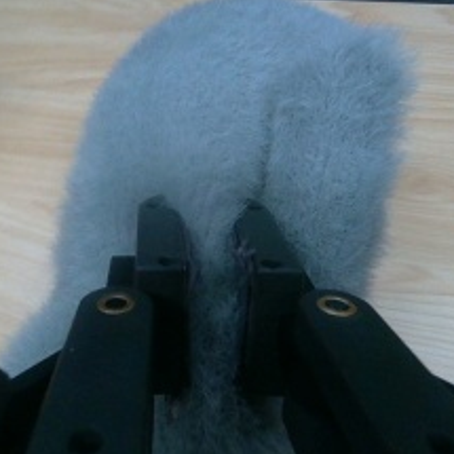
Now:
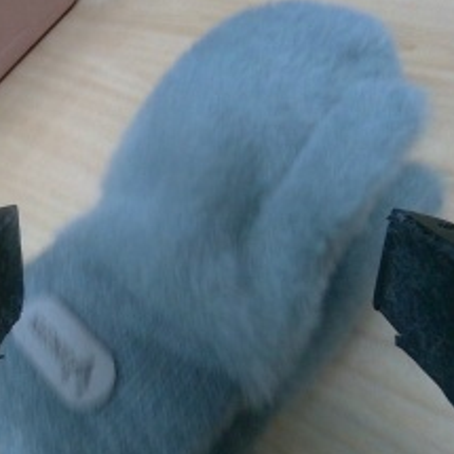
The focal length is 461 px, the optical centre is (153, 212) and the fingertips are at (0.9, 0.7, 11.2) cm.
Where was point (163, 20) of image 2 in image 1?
[26, 142]
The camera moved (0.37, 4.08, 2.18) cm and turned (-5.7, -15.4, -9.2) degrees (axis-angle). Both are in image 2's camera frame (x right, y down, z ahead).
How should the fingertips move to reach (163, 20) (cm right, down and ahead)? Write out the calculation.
Match in image 1: (26, 142)
Lens distortion: small
Without the rotation = (26, 142) rotated by (5.7, 15.4, 9.2) degrees = (167, 88)
Parallax in y = 88 - 20 = 68 px
Pixels from centre = 88 - 212 = -124 px
Depth = (focal length * move down - pixels from centre * move ahead) / parallax = (461 * 4.08 - (-124) * 2.18) / 68 = (1880.88 - (-270.32)) / 68 = 2151.2 / 68 = 31.6 cm
Right of the camera = (x - centre x) * depth / focal length = (163 - 153) * 31.6 / 461 = 0.7 cm
Down from the camera = (y - centre y) * depth / focal length = (20 - 212) * 31.6 / 461 = -13.2 cm
From the fingertips = (right, down, depth) - fingertips = (0.7, -13.2, 31.6) - (0.9, 0.7, 11.2) = (-0.2, -13.9, 20.4) cm
Between the fingers? no
